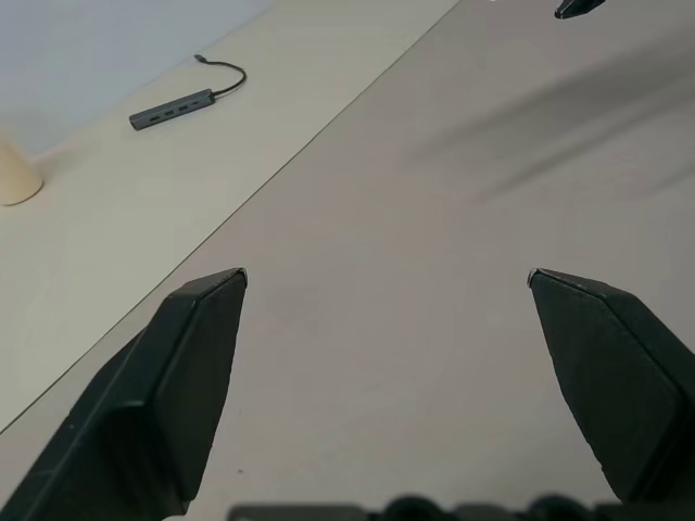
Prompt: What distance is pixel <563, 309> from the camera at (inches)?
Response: 3.5 inches.

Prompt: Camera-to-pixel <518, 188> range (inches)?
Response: 13.3 inches.

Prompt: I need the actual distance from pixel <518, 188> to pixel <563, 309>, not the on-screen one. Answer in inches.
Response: 10.7 inches.

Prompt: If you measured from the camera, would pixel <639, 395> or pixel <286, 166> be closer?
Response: Pixel <639, 395>.

